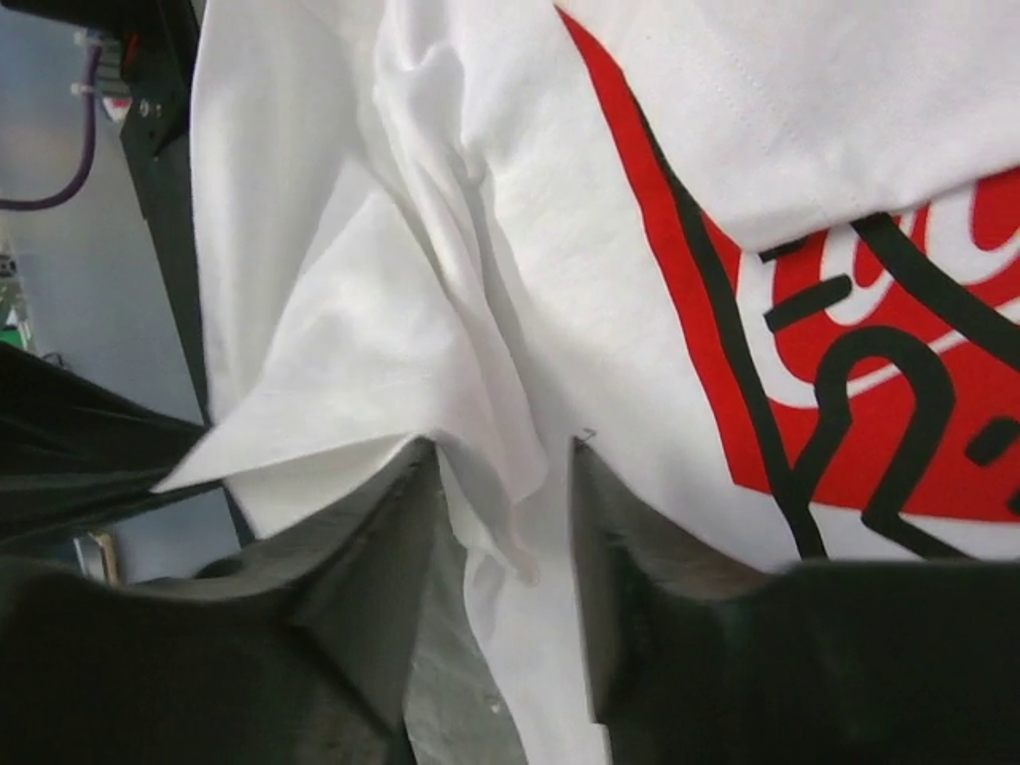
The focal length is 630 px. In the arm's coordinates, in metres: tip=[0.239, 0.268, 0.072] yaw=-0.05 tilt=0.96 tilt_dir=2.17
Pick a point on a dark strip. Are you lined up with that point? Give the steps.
Dark strip: at (826, 294)
Going straight down, the gripper lands at: (634, 416)
Offset right in the picture ≈ 0.052 m
Offset up in the picture ≈ 0.038 m
Picture right, in the arm's axes = (cos(yaw), sin(yaw)) = (cos(-0.05), sin(-0.05)) = (0.999, -0.050)
Picture up, in the arm's axes = (-sin(yaw), cos(yaw)) = (0.050, 0.999)
Move = offset right × picture right + offset up × picture up = 0.052 × (0.999, -0.050) + 0.038 × (0.050, 0.999) = (0.054, 0.035) m
Target = tip + move = (0.239, 0.268) + (0.054, 0.035) = (0.293, 0.303) m
Length of the move = √(0.054² + 0.035²) = 0.064 m
Lined up (within 0.02 m)? 0.064 ≥ 0.02, so no
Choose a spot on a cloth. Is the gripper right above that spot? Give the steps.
Cloth: at (458, 247)
Going straight down, the gripper lands at: (634, 416)
Offset right in the picture ≈ -0.069 m
Offset up in the picture ≈ 0.053 m
Picture right, in the arm's axes = (cos(yaw), sin(yaw)) = (cos(-0.05), sin(-0.05)) = (0.999, -0.050)
Picture up, in the arm's axes = (-sin(yaw), cos(yaw)) = (0.050, 0.999)
Move = offset right × picture right + offset up × picture up = -0.069 × (0.999, -0.050) + 0.053 × (0.050, 0.999) = (-0.066, 0.056) m
Target = tip + move = (0.239, 0.268) + (-0.066, 0.056) = (0.173, 0.324) m
Length of the move = √((-0.066)² + 0.056²) = 0.087 m
Lined up (within 0.02 m)? 0.087 ≥ 0.02, so no
